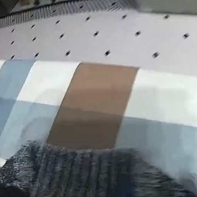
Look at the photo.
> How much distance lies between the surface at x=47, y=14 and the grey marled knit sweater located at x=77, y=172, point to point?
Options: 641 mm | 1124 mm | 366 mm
1124 mm
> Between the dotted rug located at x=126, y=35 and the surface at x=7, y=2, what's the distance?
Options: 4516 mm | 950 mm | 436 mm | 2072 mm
950 mm
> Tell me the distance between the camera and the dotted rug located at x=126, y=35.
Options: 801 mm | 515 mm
801 mm
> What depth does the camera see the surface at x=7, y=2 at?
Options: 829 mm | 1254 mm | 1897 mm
1254 mm
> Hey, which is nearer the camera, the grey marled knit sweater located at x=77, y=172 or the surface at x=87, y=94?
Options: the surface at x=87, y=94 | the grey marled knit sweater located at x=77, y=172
the grey marled knit sweater located at x=77, y=172
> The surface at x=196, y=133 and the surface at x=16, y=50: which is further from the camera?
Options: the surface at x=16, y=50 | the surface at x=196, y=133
the surface at x=16, y=50
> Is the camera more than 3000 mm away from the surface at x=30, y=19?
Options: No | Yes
No
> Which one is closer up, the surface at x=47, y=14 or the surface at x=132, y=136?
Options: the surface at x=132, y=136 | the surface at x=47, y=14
the surface at x=132, y=136
